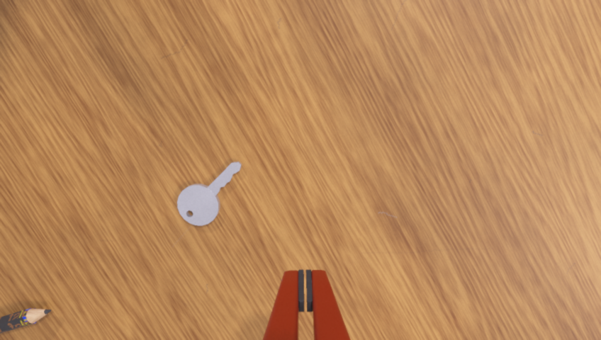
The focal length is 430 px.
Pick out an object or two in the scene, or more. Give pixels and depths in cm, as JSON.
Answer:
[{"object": "key", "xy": [205, 197], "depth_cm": 23.9}]

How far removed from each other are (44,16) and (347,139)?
0.174 m

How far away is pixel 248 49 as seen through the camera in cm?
22.1

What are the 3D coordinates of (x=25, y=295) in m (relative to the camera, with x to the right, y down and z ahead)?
(-0.173, 0.079, 0.269)

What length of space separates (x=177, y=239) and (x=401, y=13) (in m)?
0.173

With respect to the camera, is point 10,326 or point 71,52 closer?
point 71,52

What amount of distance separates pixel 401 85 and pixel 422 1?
0.041m

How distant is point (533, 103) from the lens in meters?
0.214

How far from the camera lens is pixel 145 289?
0.852 feet

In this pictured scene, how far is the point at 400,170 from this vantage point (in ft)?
0.748

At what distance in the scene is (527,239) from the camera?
0.229 meters

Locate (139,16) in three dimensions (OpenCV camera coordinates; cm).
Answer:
(-8.4, -8.0, 22.3)

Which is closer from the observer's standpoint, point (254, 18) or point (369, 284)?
point (254, 18)

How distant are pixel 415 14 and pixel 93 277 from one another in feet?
0.777

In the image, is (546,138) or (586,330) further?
(586,330)

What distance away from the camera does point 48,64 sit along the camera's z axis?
0.234 meters

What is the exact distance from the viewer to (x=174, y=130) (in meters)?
0.235

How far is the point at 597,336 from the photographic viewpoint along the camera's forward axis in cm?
23.8
